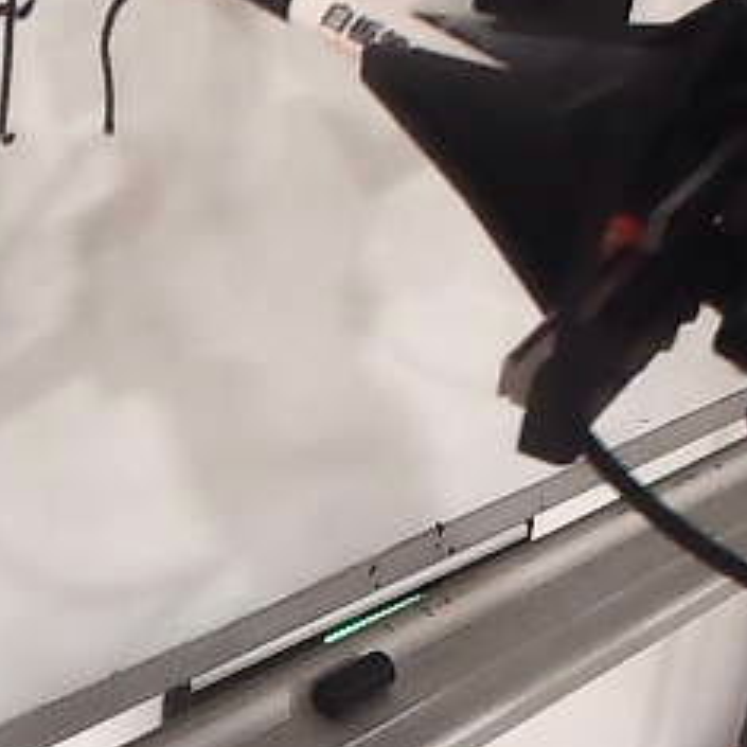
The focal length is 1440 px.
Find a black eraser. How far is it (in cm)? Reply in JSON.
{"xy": [363, 678], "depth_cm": 55.4}
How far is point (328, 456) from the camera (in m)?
0.524
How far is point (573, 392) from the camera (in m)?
0.254
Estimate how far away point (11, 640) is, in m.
0.456
